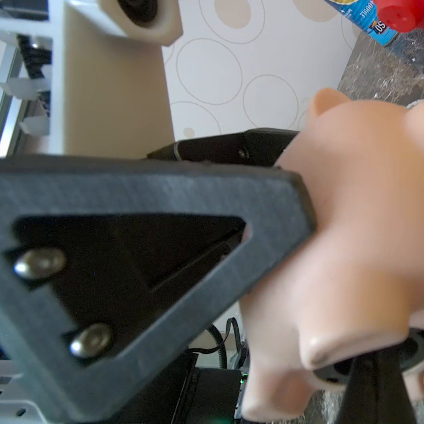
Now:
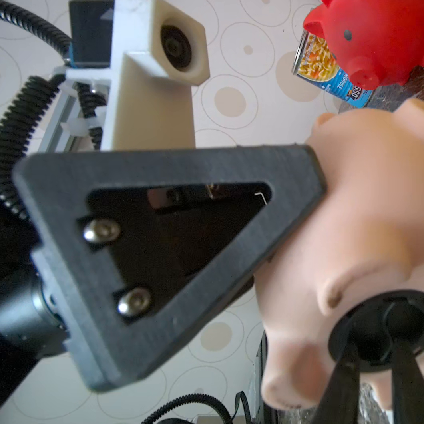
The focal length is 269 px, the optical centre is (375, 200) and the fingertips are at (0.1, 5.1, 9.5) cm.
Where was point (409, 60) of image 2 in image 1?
out of view
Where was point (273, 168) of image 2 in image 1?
[250, 202]
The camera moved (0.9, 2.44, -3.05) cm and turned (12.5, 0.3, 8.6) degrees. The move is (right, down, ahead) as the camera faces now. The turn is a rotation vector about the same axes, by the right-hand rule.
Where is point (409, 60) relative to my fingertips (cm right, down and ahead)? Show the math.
In image 1: out of view, so can't triangulate
Depth by eye ≈ 23.3 cm
Right of the camera ≈ 2.9 cm
Down from the camera ≈ -11.3 cm
From the fingertips = (right, down, depth) − fingertips = (2.9, -11.3, 23.3) − (0.1, 5.1, 9.5) = (2.8, -16.4, 13.8) cm
Would closing now pinch that exact spot? no
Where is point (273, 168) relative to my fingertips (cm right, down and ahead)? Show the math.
In image 1: (250, 202)
Lens distortion: small
Without the rotation = (250, 202) rotated by (-12.5, -0.3, -8.6) degrees = (250, 281)
Shift in y = 281 − 168 = 113 px
Pixels from centre = 281 − 200 = 81 px
Depth = (focal length × move down − pixels from centre × move ahead) ÷ shift = (269 × 2.44 − 81 × (-3.05)) ÷ 113 = (656.36 − (-247.05)) ÷ 113 = 903.41 ÷ 113 = 8.0 cm
Right of the camera = (x − centre x) × depth ÷ focal length = (273 − 375) × 8.0 ÷ 269 = -3.0 cm
Down from the camera = (y − centre y) × depth ÷ focal length = (168 − 200) × 8.0 ÷ 269 = -1.0 cm
From the fingertips = (right, down, depth) − fingertips = (-3.0, -1.0, 8.0) − (0.1, 5.1, 9.5) = (-3.1, -6.1, -1.5) cm
Would closing now pinch that exact spot? no
